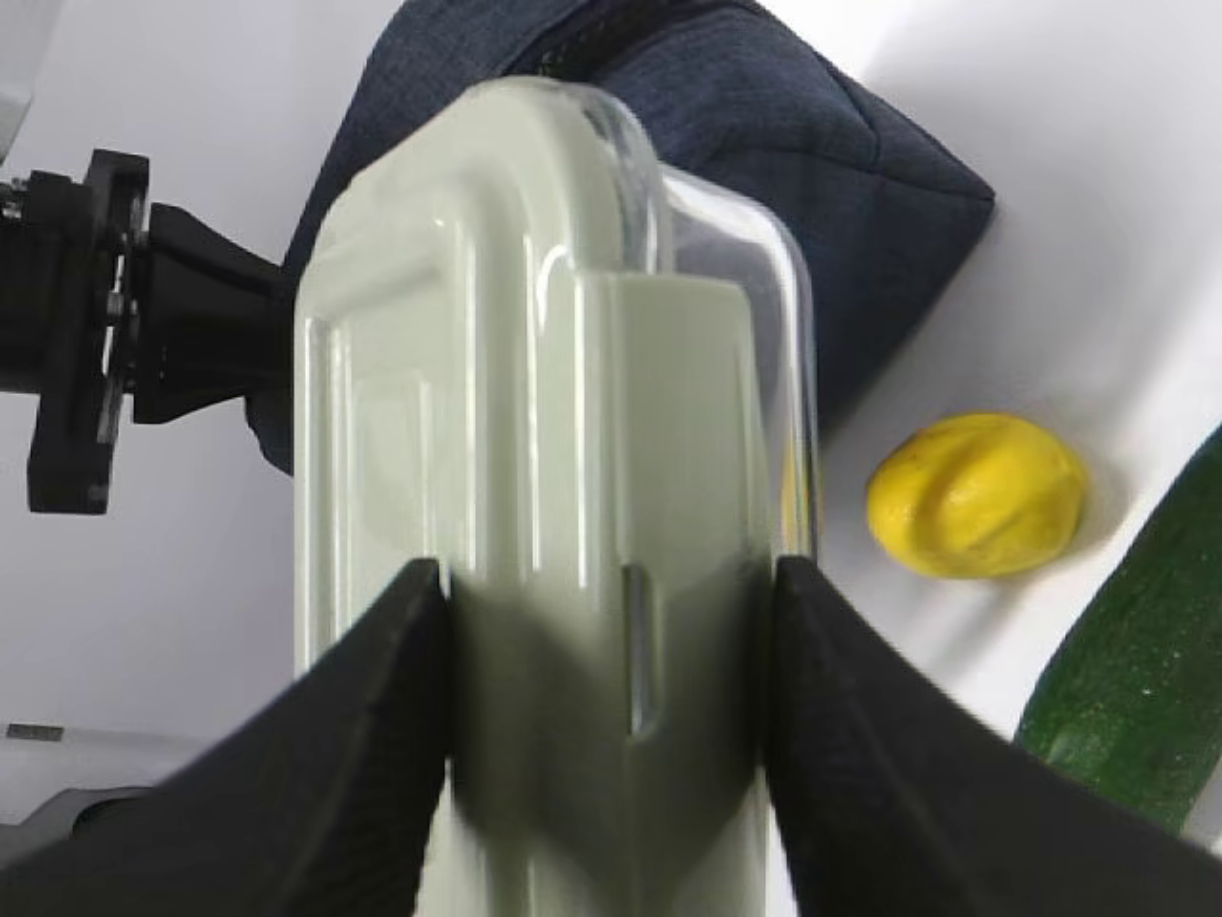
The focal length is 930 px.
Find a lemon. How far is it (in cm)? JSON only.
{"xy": [978, 497], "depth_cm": 29.7}
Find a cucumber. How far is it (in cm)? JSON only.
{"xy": [1121, 715], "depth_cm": 24.1}
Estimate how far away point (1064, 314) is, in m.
0.33
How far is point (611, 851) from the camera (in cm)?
9.4
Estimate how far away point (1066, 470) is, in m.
0.29
